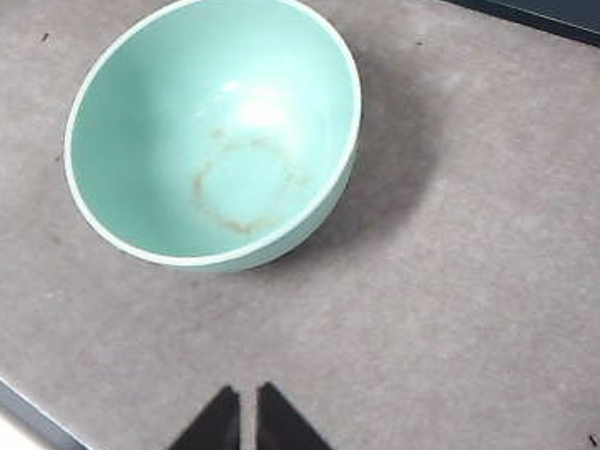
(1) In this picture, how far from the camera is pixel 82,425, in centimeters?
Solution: 30.9 centimeters.
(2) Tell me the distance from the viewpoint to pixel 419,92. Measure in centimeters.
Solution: It's roughly 33.4 centimeters from the lens.
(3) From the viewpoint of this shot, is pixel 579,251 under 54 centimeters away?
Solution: Yes
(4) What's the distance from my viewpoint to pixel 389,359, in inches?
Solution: It's about 11.5 inches away.
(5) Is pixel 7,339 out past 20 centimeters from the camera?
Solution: Yes
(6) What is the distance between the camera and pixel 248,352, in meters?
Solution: Roughly 0.306 meters.
